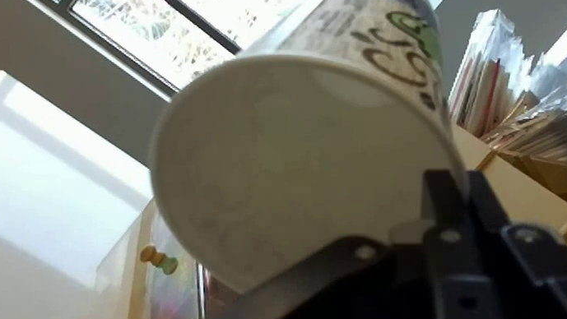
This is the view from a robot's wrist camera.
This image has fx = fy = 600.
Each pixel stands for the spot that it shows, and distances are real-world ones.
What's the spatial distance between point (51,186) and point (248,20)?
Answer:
About 227.1 cm
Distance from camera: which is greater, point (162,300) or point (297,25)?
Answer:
Point (162,300)
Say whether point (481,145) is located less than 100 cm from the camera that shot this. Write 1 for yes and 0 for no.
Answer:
1
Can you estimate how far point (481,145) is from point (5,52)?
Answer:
About 249.3 cm
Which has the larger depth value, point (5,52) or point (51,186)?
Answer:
Point (5,52)
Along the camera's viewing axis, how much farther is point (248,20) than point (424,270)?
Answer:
About 268.6 cm
